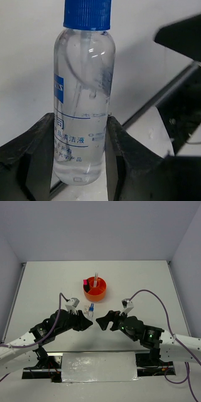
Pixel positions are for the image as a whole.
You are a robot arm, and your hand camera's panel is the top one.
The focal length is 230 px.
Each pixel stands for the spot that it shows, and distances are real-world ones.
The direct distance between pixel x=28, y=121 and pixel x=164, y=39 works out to 7.4 in.
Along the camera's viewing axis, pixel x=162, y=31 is 7.2 in out.
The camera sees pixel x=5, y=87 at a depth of 10.6 in.
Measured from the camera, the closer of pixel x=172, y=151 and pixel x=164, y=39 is pixel x=164, y=39.
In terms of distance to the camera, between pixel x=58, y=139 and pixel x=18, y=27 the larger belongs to pixel x=18, y=27.
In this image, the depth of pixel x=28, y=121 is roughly 11.2 in.
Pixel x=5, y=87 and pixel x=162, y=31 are 7.5 in apart.
